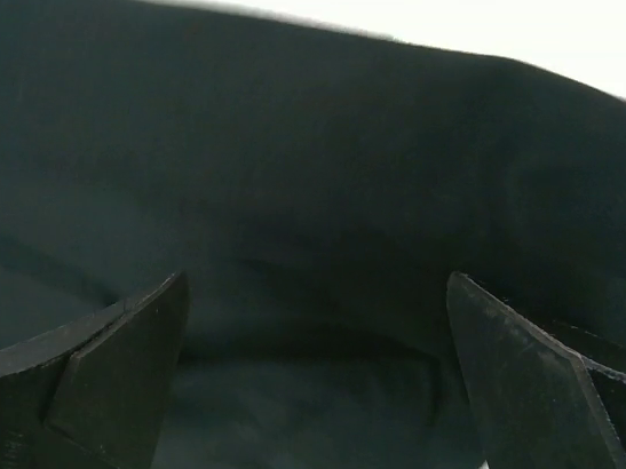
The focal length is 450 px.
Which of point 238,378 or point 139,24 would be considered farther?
point 238,378

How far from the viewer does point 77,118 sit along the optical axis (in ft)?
0.595

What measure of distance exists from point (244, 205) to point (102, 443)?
3.58 inches

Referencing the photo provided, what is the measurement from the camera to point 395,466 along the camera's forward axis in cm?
17.4

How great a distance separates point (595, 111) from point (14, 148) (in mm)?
219

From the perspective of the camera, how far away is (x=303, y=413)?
18.0cm

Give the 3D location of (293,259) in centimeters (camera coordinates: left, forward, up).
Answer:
(0.7, 16.4, -0.9)

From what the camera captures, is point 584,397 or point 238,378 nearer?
point 584,397

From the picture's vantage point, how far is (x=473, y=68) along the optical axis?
0.129 meters

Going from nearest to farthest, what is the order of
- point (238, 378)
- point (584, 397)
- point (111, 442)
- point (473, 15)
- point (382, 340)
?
point (584, 397), point (111, 442), point (473, 15), point (382, 340), point (238, 378)

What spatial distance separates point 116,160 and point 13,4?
74mm

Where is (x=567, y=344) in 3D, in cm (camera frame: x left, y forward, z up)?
(-4.9, 8.4, -2.1)

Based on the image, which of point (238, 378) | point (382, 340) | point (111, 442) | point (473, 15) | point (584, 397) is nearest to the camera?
point (584, 397)

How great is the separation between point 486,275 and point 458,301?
1.4cm

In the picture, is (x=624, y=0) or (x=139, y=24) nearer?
(x=624, y=0)

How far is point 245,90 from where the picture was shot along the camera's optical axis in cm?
15.5

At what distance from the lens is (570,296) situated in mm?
136

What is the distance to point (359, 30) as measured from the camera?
138 millimetres

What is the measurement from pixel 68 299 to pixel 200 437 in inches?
3.46

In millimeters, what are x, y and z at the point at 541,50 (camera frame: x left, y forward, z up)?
(-64, 123, 52)

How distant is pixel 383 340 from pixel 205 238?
0.252ft

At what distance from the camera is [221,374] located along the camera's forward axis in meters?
0.187

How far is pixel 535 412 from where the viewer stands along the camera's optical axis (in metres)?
0.089
